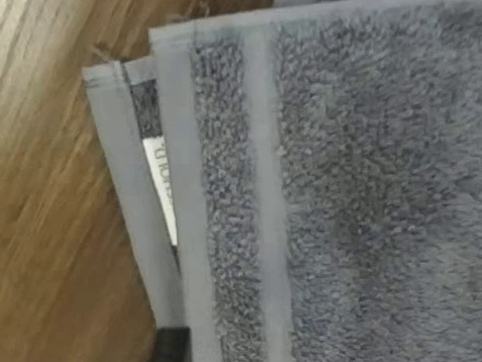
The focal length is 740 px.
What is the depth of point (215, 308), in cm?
26.9
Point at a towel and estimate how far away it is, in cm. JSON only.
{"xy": [424, 136], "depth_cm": 24.2}
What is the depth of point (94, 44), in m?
0.250
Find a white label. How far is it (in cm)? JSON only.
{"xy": [155, 146], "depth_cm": 25.7}
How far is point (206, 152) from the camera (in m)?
0.248
